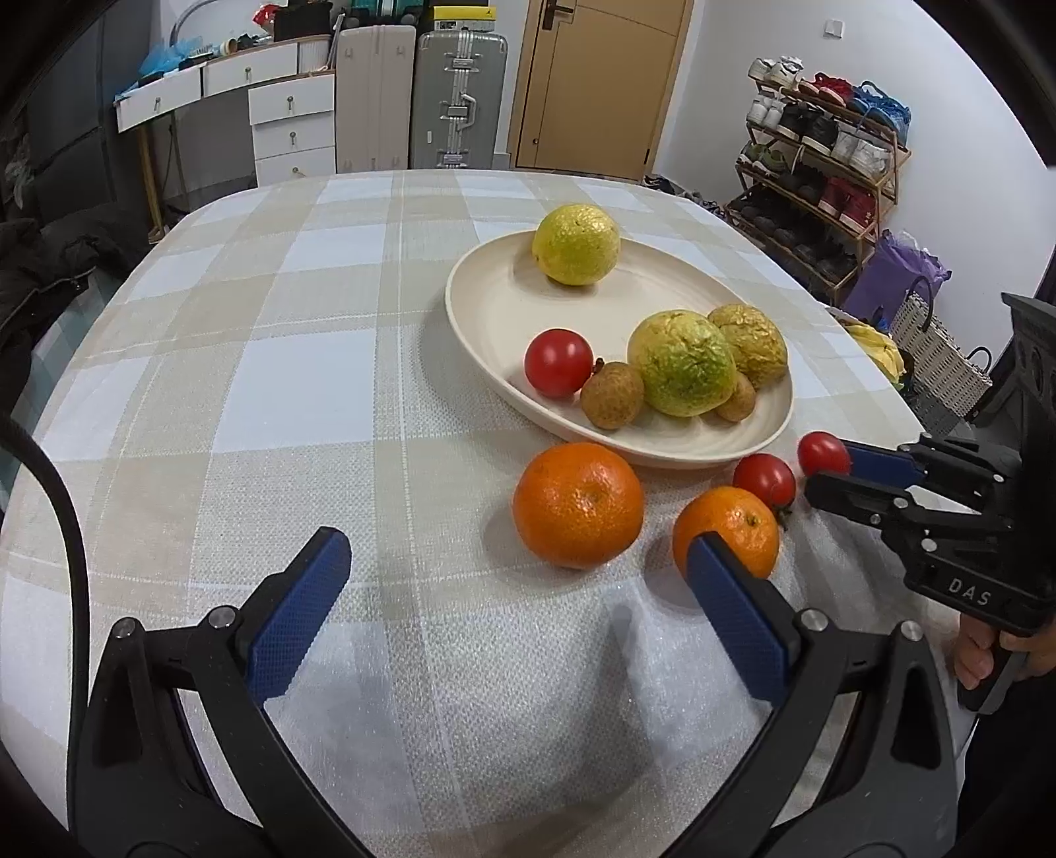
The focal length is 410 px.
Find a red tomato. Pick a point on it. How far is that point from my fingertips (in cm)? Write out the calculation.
Where the fingertips would meet: at (516, 519), depth ≈ 13.1 cm
Red tomato: at (559, 358), depth ≈ 17.9 cm
Ahead = object depth - fingertip depth = 17.9 - 13.1 = 4.8 cm
Right of the fingertips ≈ 1.9 cm
Down from the fingertips ≈ -5.9 cm
Straight-line distance = sqrt(ahead^2 + right^2 + down^2) = sqrt(4.8^2 + 1.9^2 + (-5.9)^2) = 7.8 cm
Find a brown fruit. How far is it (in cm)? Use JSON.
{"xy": [738, 406], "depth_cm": 19.8}
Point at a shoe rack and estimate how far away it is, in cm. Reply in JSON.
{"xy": [833, 290], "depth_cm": 120.9}
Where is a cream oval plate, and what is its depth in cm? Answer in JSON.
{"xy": [500, 299], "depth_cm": 25.1}
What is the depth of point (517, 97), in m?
1.799
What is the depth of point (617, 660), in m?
0.124
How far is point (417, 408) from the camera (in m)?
0.191
